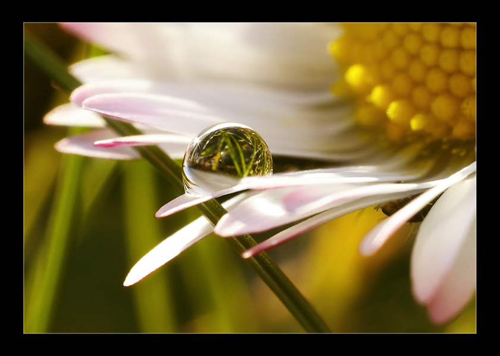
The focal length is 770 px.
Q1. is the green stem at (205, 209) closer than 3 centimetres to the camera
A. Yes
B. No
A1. A. Yes

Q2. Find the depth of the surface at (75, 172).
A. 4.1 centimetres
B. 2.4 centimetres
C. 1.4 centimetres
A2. B. 2.4 centimetres

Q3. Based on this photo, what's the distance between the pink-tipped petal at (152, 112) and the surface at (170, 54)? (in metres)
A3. 0.004 metres

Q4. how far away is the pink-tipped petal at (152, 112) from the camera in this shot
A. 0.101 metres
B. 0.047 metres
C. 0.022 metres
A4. C. 0.022 metres

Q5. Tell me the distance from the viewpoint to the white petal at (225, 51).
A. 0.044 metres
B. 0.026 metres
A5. B. 0.026 metres

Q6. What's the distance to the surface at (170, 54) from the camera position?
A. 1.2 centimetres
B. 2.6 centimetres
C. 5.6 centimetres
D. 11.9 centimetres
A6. B. 2.6 centimetres

